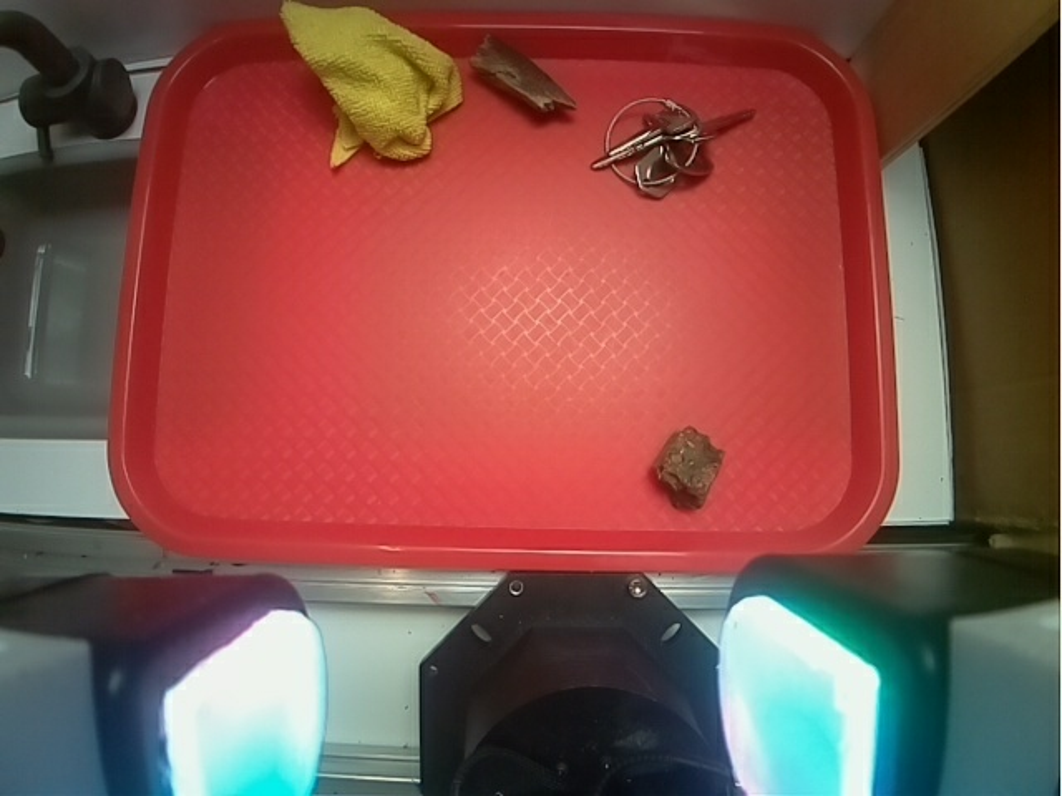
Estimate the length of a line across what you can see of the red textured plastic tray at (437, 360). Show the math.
Real size ≈ 41.1 cm
Edges: (123, 288), (888, 296)
Size in pixels = √((888 − 123)² + (296 − 288)²) = 765 px
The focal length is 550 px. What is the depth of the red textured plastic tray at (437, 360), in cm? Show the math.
Depth = focal length × real size / size in pixels = 550 × 41.1 / 765 = 29.5 cm
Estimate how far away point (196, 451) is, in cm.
29.8
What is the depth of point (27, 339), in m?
0.313
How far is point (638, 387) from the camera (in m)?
0.290
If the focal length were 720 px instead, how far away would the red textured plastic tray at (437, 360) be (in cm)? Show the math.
Depth = focal length × real size / size in pixels = 720 × 41.1 / 765 = 38.7 cm
